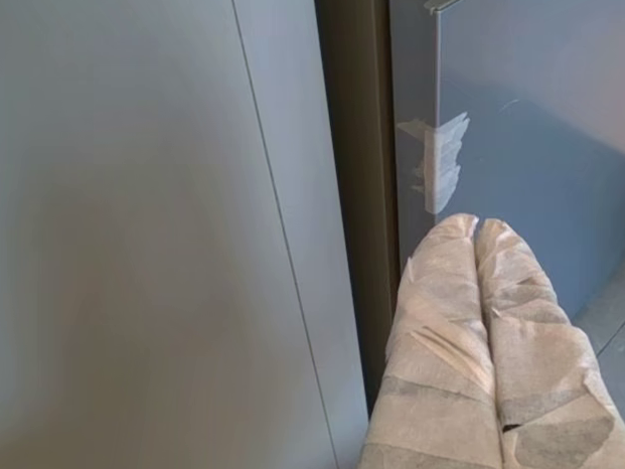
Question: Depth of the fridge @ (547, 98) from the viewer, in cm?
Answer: I'd estimate 63.0 centimetres.

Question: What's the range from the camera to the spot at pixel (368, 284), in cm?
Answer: About 73.8 centimetres from the camera.

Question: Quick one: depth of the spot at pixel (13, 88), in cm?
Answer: Around 36.5 centimetres.

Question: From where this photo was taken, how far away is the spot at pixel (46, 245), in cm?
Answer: The spot at pixel (46, 245) sits about 42.1 centimetres away.

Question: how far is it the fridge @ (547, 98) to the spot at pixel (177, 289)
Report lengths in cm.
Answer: It comes to 38.8 centimetres.

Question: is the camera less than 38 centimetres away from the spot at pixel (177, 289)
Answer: no

